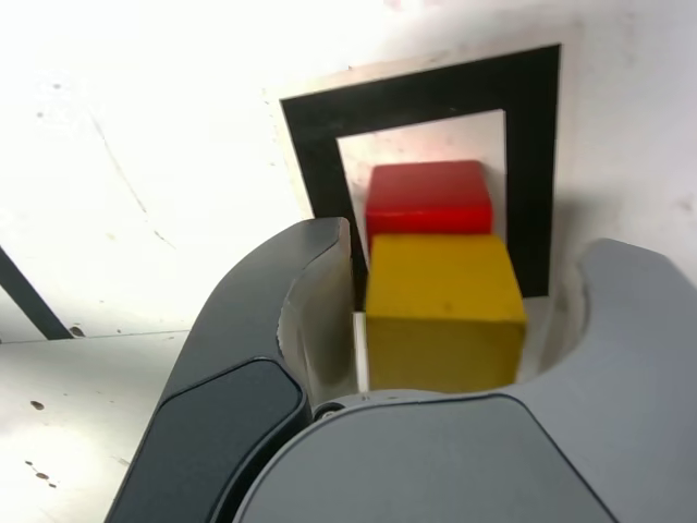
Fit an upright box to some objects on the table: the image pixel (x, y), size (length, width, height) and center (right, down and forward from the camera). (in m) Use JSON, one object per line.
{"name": "red cube", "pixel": [449, 197], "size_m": [0.040, 0.011, 0.039], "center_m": [0.028, -0.024, 0.151]}

